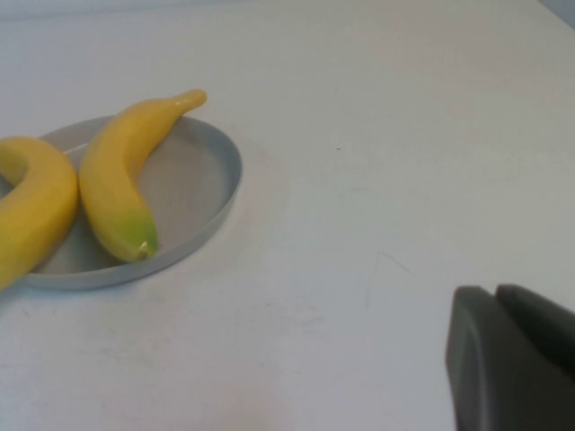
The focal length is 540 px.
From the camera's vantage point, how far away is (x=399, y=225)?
35.9cm

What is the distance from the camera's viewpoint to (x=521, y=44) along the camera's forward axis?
0.56 metres

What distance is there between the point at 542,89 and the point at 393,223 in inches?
8.98

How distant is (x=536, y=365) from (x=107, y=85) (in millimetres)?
554

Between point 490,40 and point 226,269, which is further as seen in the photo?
point 490,40

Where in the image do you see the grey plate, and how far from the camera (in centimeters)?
[193,189], 39.8 centimeters

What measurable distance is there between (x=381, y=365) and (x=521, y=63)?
0.38m

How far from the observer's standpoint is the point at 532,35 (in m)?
0.57

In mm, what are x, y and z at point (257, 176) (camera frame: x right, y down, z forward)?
(-22, -39, 416)

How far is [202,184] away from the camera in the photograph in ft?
1.31

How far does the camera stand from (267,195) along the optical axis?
39.7cm

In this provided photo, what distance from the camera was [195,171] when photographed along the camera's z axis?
41.4cm

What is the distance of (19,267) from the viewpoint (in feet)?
1.00

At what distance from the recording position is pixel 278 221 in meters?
0.37

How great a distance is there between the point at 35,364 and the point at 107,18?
55.8cm

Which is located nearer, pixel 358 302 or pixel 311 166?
pixel 358 302

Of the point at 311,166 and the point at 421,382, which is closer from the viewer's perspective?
the point at 421,382

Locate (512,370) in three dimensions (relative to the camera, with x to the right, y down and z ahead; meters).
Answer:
(0.034, 0.021, 0.082)
